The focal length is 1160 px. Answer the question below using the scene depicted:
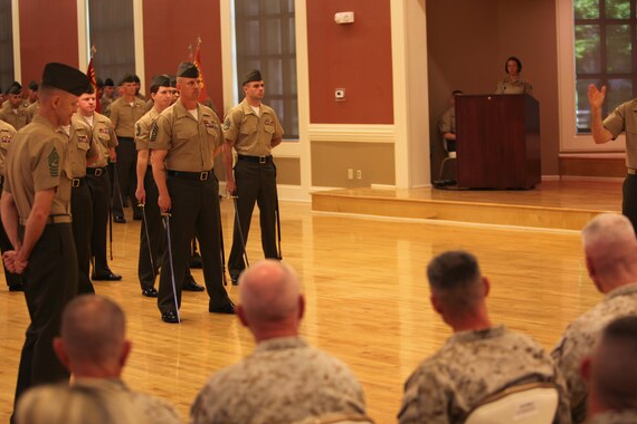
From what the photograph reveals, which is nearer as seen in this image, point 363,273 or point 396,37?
point 363,273

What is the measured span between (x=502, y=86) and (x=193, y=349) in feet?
24.4

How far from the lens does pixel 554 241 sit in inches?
390

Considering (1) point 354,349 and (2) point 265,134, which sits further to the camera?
(2) point 265,134

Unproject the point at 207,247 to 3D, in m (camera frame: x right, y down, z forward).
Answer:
(-0.68, 0.22, 7.11)

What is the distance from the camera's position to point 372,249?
32.7 ft

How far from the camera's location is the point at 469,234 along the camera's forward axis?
34.6 feet

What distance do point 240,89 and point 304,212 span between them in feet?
8.74

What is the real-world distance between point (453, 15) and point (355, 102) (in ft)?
5.40

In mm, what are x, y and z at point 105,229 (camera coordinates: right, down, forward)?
(-1604, 131, 8739)

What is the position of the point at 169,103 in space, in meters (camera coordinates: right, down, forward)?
(-1.08, -0.79, 8.36)

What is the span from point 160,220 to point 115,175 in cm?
428

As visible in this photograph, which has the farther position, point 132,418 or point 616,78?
point 616,78

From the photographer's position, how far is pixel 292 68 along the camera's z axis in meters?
14.5

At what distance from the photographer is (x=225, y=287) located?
304 inches

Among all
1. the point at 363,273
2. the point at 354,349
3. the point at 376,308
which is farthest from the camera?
the point at 363,273

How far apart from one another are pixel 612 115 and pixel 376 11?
264 inches

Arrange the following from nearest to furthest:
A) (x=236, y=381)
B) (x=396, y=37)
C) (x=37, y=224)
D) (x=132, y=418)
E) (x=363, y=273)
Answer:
(x=132, y=418)
(x=236, y=381)
(x=37, y=224)
(x=363, y=273)
(x=396, y=37)

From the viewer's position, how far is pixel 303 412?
269 centimetres

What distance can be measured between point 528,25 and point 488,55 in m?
0.60

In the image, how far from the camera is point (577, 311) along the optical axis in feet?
22.7

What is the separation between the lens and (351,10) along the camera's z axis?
13439 mm

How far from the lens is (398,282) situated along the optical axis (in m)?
8.26
